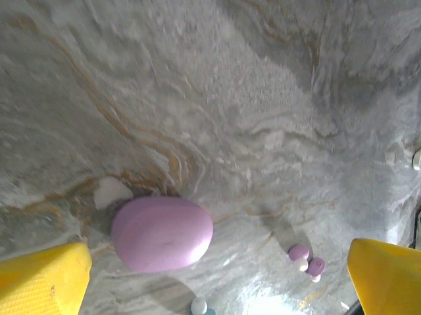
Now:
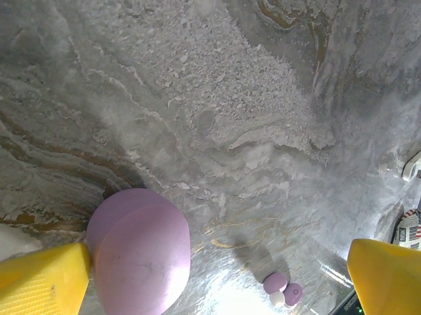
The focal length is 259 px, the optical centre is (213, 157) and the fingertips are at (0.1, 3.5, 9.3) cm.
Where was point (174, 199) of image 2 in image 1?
[214, 170]
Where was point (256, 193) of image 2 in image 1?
[275, 170]
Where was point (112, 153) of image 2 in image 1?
[174, 134]
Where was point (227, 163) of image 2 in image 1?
[250, 145]
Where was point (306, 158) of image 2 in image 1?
[313, 143]
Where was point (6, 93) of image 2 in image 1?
[118, 95]
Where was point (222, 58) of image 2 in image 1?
[241, 67]
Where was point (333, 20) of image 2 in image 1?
[321, 34]
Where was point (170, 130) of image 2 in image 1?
[209, 119]
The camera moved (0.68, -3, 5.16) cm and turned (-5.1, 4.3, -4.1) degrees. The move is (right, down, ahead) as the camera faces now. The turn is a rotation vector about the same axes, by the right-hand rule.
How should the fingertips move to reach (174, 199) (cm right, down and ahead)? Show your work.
Same point in image 1: (214, 170)
Lens distortion: small
Without the rotation = (214, 170) rotated by (5.1, -4.3, 4.1) degrees = (194, 146)
Parallax in y = 146 − 199 = -53 px
Pixels from centre = 146 − 157 = -11 px
Depth = (focal length × move down − pixels from centre × move ahead) / parallax = (259 × (-3) − (-11) × 5.16) / (-53) = (-777 − (-56.76)) / (-53) = -720.24 / (-53) = 13.6 cm
Right of the camera = (x − centre x) × depth / focal length = (174 − 213) × 13.6 / 259 = -2.0 cm
Down from the camera = (y − centre y) × depth / focal length = (199 − 157) × 13.6 / 259 = 2.2 cm
Offset = (right, down, depth) − fingertips = (-2.0, 2.2, 13.6) − (0.1, 3.5, 9.3) = (-2.1, -1.3, 4.3) cm
Is that point where the fingertips would close? no
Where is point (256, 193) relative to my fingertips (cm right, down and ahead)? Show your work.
Same point in image 1: (275, 170)
Lens distortion: small
Without the rotation = (275, 170) rotated by (5.1, -4.3, 4.1) degrees = (254, 151)
Parallax in y = 151 − 193 = -42 px
Pixels from centre = 151 − 157 = -6 px
Depth = (focal length × move down − pixels from centre × move ahead) / parallax = (259 × (-3) − (-6) × 5.16) / (-42) = (-777 − (-30.96)) / (-42) = -746.04 / (-42) = 17.8 cm
Right of the camera = (x − centre x) × depth / focal length = (256 − 213) × 17.8 / 259 = 3.0 cm
Down from the camera = (y − centre y) × depth / focal length = (193 − 157) × 17.8 / 259 = 2.5 cm
Offset = (right, down, depth) − fingertips = (3.0, 2.5, 17.8) − (0.1, 3.5, 9.3) = (2.9, -1.0, 8.5) cm
Is that point where the fingertips would close? no
